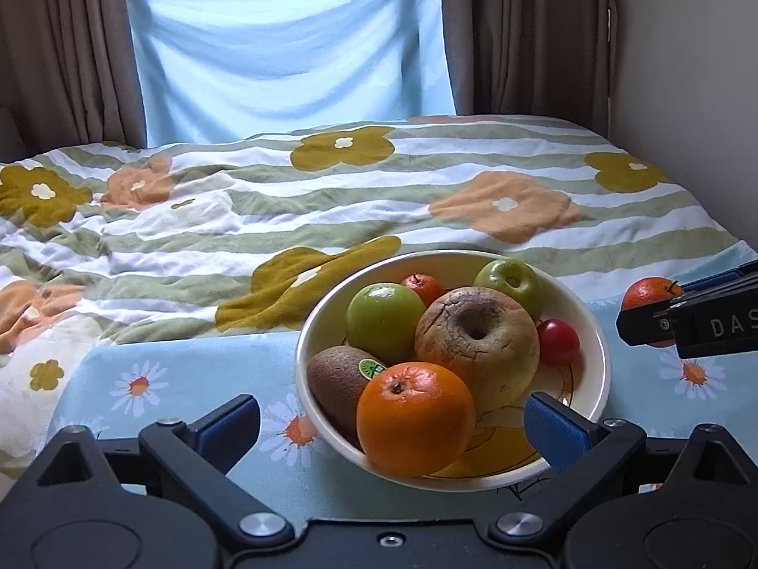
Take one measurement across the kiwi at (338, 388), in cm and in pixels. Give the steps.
Actual size ≈ 4.4 cm
Edge pixels: (330, 421), (350, 346)
Apparent size = √((350 − 330)² + (421 − 346)²) = 78 px
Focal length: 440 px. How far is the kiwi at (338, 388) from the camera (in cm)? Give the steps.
Distance from the camera = focal length × actual size / apparent size = 440 × 4.4 / 78 = 24.8 cm
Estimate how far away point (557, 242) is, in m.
0.700
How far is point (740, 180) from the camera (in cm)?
74.0
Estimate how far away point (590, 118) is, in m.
1.273
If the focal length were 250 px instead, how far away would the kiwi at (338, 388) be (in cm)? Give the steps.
Distance from the camera = focal length × actual size / apparent size = 250 × 4.4 / 78 = 14.1 cm
